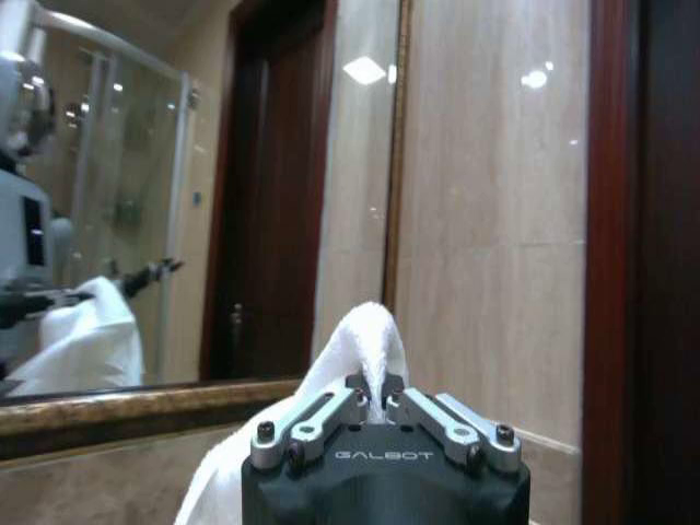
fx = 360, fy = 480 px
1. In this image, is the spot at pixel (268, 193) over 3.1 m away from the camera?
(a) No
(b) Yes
a
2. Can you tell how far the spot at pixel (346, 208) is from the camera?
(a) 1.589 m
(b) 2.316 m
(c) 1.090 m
c
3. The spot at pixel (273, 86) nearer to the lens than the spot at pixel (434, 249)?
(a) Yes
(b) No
b
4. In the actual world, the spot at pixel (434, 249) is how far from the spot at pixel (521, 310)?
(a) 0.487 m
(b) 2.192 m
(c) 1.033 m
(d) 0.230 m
d
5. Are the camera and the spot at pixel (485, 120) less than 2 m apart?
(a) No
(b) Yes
b
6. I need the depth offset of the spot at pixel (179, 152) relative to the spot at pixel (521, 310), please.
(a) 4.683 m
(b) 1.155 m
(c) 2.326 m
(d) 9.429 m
b
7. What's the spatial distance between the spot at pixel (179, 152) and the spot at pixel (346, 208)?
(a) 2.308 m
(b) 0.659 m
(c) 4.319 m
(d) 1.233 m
d
